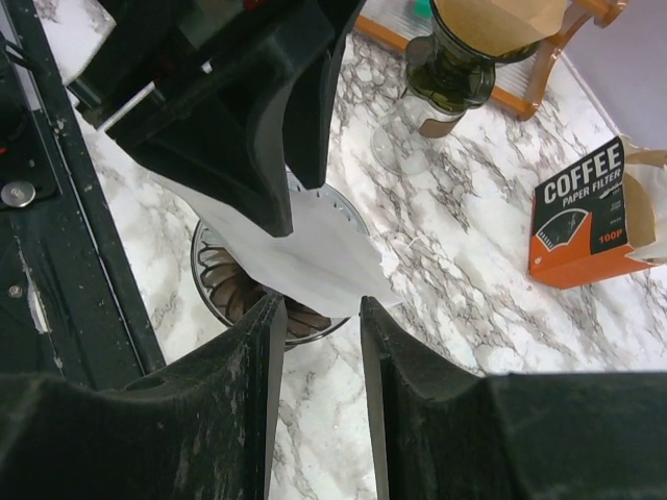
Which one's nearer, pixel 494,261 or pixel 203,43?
pixel 203,43
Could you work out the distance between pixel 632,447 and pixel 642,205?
0.460 m
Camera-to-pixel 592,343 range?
0.503 m
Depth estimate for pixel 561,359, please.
0.487 m
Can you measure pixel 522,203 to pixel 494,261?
0.102 m
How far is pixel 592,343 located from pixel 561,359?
0.053 m
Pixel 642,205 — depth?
0.392 m
